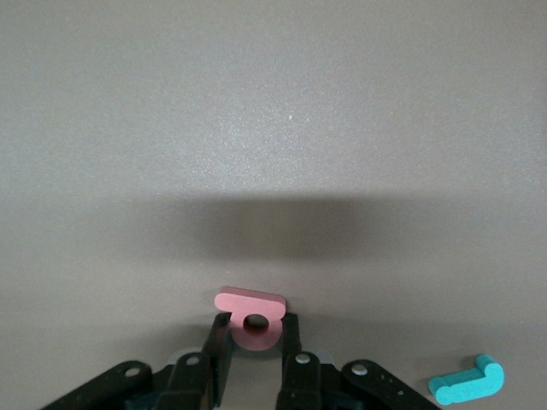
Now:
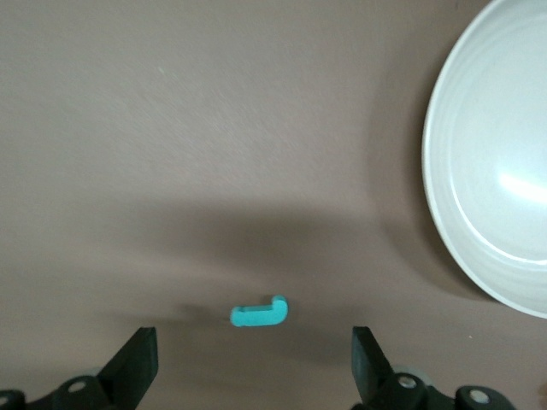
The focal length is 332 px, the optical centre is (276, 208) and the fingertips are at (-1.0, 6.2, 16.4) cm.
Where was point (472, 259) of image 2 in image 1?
out of view
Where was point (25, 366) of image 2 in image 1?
out of view
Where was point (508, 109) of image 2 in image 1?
out of view
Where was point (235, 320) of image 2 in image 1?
[441, 398]
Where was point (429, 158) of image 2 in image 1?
out of view
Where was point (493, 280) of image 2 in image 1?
out of view
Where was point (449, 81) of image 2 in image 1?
out of view
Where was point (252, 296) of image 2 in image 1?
[448, 361]
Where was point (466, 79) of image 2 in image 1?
out of view
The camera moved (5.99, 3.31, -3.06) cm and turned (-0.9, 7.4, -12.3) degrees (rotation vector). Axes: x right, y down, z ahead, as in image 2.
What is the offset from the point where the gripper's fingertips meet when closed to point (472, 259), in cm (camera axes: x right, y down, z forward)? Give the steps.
Match in image 1: out of view, so can't triangulate
Estimated depth ≈ 19.5 cm
Right of the camera = (x - centre x) · depth / focal length = (472 - 276) · 19.5 / 332 = 11.5 cm
Down from the camera = (y - centre y) · depth / focal length = (259 - 208) · 19.5 / 332 = 3.0 cm
Offset = (right, down, depth) - fingertips = (11.5, 3.0, 19.5) - (-1.0, 6.2, 16.4) = (12.5, -3.2, 3.1) cm
Between the fingers? no
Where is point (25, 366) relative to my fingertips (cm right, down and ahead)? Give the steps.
Match in image 1: out of view, so can't triangulate
Estimated depth ≈ 19.0 cm
Right of the camera = (x - centre x) · depth / focal length = (25 - 276) · 19.0 / 332 = -14.4 cm
Down from the camera = (y - centre y) · depth / focal length = (366 - 208) · 19.0 / 332 = 9.0 cm
Offset = (right, down, depth) - fingertips = (-14.4, 9.0, 19.0) - (-1.0, 6.2, 16.4) = (-13.4, 2.8, 2.6) cm
Between the fingers? no
